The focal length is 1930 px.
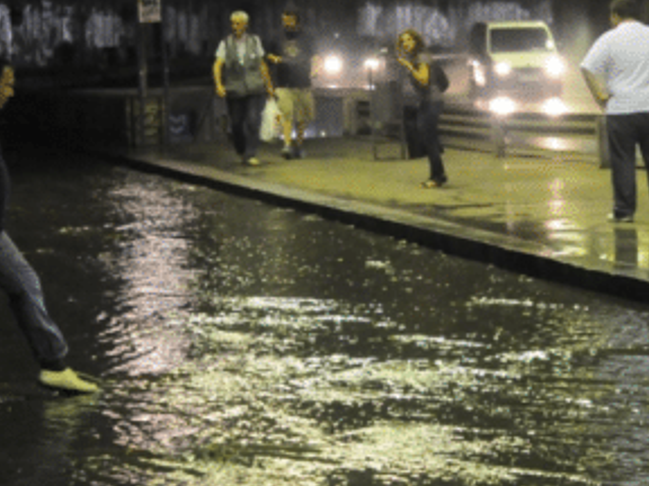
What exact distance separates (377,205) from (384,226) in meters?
1.13

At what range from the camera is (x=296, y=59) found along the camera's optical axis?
935 inches

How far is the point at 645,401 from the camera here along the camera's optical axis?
7951 mm

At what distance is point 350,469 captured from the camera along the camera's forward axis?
6.80 metres

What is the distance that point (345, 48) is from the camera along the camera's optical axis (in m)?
61.2

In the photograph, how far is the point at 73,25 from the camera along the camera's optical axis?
54.9 metres

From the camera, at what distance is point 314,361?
9127 millimetres

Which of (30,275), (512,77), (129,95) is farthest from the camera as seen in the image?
(512,77)

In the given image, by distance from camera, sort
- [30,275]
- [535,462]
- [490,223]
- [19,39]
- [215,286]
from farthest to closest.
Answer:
[19,39] → [490,223] → [215,286] → [30,275] → [535,462]

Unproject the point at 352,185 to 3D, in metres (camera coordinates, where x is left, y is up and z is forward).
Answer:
(-0.27, 0.54, 18.21)

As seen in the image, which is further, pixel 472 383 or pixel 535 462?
pixel 472 383

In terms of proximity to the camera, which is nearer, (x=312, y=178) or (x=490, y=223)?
(x=490, y=223)

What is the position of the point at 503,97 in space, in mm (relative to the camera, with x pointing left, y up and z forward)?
(-2961, 2402, 31963)

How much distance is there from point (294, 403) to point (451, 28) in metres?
56.4

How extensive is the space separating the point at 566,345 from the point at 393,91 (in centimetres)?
1417

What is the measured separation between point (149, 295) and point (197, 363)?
249 cm

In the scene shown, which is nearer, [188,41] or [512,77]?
[512,77]

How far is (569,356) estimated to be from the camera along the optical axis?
360 inches

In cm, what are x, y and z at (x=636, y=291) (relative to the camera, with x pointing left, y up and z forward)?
(-178, -28, 1099)

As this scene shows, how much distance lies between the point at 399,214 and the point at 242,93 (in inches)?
252

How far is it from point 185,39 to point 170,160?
118 feet

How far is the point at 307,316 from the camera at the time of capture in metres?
10.6

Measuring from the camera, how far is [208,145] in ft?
82.3
